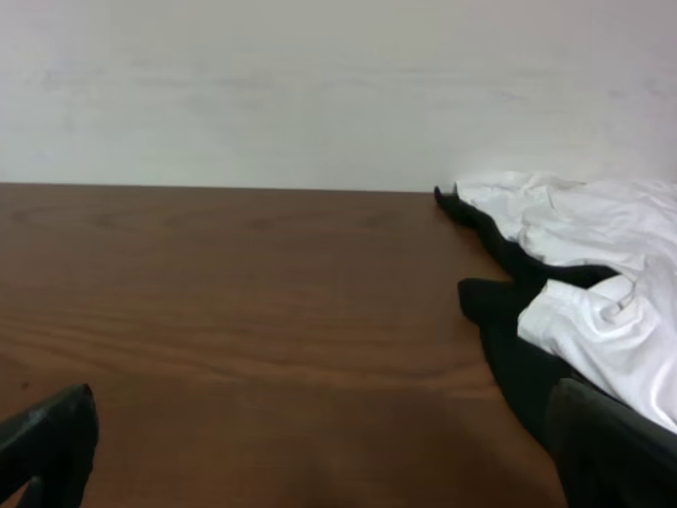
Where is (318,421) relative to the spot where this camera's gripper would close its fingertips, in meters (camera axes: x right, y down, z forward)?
(-0.009, 0.075, 0.205)

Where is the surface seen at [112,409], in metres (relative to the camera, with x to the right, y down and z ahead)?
(-0.154, 0.106, 0.303)

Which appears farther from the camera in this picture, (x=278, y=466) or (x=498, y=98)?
(x=498, y=98)

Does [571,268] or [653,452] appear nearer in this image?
[653,452]

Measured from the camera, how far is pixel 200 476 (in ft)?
0.868

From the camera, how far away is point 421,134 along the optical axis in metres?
0.574

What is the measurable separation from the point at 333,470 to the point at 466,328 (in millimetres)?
170

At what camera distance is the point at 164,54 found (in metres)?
0.533

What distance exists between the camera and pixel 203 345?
0.361m

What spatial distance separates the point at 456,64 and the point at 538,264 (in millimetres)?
252

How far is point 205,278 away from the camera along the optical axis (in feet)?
1.444

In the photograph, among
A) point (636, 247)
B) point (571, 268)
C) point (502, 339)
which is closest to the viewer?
point (502, 339)

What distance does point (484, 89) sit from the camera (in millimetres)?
541

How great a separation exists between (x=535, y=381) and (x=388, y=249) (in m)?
0.209

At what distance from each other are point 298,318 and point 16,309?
25.4 cm

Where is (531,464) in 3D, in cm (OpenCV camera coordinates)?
(11.4, 12.5, 27.6)

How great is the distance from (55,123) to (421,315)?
53.7 cm

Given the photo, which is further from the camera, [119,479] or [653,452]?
[119,479]

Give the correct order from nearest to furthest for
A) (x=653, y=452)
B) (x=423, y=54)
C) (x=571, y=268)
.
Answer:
(x=653, y=452)
(x=571, y=268)
(x=423, y=54)

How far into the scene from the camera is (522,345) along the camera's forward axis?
13.95 inches

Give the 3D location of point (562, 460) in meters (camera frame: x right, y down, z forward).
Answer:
(0.044, 0.040, 0.091)

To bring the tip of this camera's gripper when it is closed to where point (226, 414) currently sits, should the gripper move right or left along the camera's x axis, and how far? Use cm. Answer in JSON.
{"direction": "left", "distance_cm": 7.1}

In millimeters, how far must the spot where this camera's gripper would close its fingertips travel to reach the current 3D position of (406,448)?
213

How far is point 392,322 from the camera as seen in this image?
0.389m

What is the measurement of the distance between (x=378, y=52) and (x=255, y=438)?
43.0 centimetres

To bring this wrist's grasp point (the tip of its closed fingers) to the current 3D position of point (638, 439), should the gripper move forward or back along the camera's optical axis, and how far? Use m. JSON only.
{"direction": "back", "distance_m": 0.023}

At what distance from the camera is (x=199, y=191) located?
62.4 centimetres
